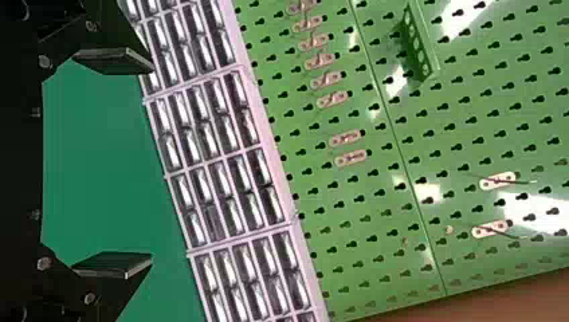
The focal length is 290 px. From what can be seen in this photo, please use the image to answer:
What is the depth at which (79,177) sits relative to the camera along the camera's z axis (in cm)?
41.2

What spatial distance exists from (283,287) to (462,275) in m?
0.427

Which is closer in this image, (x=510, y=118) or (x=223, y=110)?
(x=223, y=110)

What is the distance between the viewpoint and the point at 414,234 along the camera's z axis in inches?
26.80

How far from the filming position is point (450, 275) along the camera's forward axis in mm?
669

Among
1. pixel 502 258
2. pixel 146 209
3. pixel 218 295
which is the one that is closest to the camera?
pixel 146 209

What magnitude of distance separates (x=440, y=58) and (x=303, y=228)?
521 mm

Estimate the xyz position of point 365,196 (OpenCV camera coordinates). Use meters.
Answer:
(0.191, 0.079, 0.695)

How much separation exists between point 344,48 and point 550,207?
0.591 m

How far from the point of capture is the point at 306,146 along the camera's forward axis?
0.715 metres

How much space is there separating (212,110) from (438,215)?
0.560 meters

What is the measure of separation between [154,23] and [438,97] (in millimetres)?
652

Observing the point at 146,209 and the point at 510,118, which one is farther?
the point at 510,118

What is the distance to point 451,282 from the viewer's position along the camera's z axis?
66.8 cm

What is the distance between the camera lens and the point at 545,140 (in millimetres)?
643

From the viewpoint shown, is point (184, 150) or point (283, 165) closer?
point (184, 150)

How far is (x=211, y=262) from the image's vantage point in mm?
575

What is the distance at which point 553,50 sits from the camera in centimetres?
64.4

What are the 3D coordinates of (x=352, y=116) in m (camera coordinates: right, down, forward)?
(0.162, -0.117, 0.710)

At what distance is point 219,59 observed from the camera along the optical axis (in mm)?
584

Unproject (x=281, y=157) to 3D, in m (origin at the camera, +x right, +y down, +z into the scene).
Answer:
(-0.012, -0.015, 0.724)

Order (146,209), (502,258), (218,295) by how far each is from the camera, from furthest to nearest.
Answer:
(502,258)
(218,295)
(146,209)

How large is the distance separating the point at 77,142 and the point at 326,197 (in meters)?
0.510
